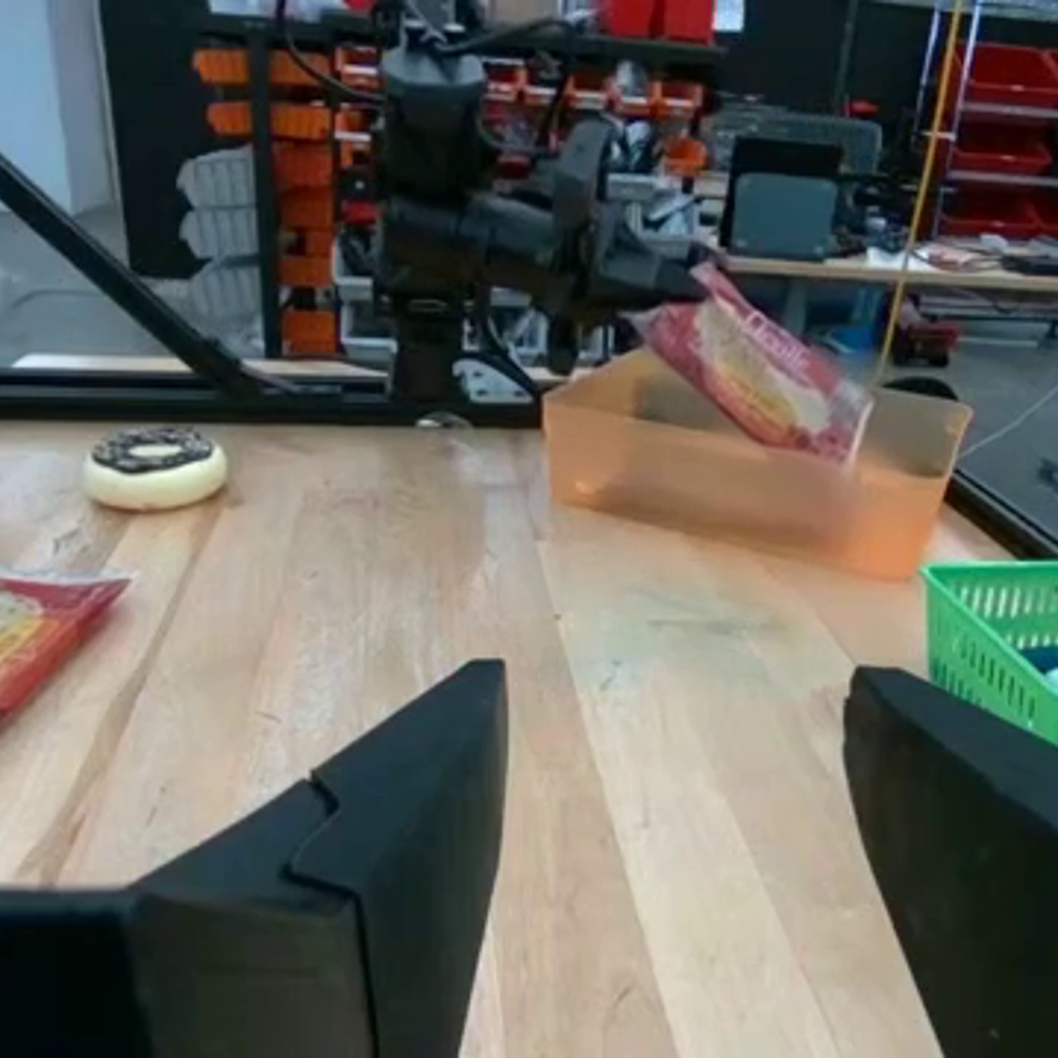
Starting from the centre of the picture, which direction leads toward the donut, left or right? Answer: Left.
Does the donut fall inside the left half of the frame? Answer: Yes.
